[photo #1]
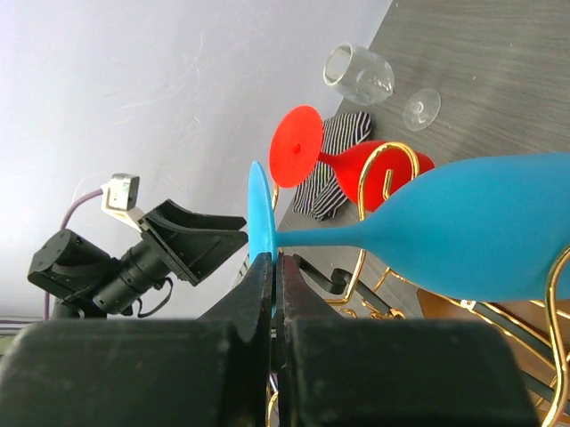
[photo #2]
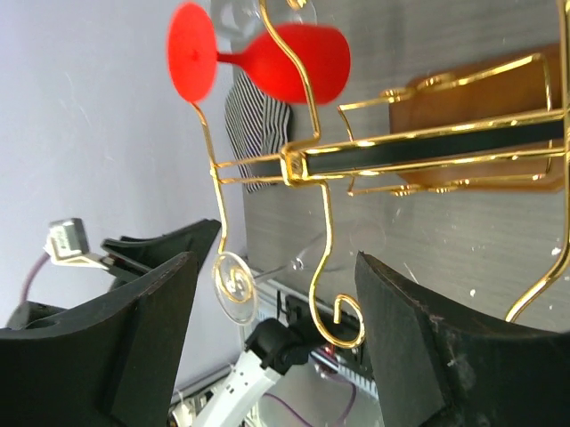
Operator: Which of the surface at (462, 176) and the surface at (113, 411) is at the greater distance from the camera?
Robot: surface at (462, 176)
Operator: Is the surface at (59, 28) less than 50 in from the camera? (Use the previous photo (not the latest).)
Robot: yep
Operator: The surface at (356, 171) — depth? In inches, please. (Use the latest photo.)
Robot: 7.0
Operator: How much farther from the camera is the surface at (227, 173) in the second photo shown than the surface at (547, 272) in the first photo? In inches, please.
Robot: 27.2
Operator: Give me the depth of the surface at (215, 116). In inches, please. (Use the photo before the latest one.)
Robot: 28.5
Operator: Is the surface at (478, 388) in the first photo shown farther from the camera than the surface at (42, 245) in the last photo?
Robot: nope
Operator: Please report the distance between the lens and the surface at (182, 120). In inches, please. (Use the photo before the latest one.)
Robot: 27.7
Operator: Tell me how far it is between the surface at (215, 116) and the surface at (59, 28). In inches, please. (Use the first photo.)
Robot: 11.6
